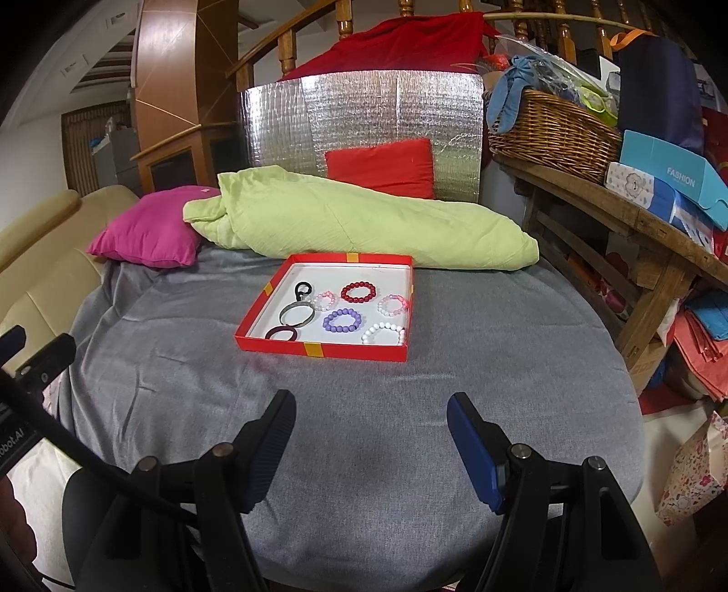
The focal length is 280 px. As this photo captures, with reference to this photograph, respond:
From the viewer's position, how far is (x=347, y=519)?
0.756 feet

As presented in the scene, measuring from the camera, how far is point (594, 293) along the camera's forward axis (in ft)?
2.21

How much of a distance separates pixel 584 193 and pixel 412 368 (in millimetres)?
508

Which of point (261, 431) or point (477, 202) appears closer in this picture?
point (261, 431)

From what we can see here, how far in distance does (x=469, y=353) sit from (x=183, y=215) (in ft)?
2.50

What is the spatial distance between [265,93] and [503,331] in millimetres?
1224

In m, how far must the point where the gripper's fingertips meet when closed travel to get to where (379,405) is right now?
0.21

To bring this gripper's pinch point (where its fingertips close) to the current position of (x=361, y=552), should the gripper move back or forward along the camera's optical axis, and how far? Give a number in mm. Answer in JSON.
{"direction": "forward", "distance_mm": 76}

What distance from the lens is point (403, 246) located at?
21.81 inches

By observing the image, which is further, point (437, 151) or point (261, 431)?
point (437, 151)

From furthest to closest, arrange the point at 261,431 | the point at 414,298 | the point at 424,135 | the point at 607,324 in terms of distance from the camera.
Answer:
the point at 424,135 > the point at 607,324 > the point at 414,298 > the point at 261,431

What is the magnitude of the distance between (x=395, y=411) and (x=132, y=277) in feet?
2.64

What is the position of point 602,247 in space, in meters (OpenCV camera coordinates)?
(0.778, -0.242, 0.666)

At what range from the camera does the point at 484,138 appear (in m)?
0.85

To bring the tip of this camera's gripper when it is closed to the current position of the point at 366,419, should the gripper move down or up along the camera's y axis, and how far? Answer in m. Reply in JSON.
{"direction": "down", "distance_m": 0.080}

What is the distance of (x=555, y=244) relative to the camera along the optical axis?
1004 mm

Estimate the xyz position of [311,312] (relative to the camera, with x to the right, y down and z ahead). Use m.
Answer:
(-0.099, -0.015, 0.477)

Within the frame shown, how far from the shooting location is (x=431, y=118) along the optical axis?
0.85 metres

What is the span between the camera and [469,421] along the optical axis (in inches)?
3.68

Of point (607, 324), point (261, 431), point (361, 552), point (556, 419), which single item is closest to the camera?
point (261, 431)

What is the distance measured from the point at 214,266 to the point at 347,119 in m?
0.76

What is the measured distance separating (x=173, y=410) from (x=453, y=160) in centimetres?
116.2

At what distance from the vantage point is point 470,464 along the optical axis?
8.5 centimetres

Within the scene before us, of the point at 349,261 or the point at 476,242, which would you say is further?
the point at 349,261

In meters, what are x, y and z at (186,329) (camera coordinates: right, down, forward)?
(-0.359, 0.017, 0.467)

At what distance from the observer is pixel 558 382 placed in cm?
33.4

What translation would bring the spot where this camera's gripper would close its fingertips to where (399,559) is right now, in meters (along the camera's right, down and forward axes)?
(0.028, 0.197, 0.069)
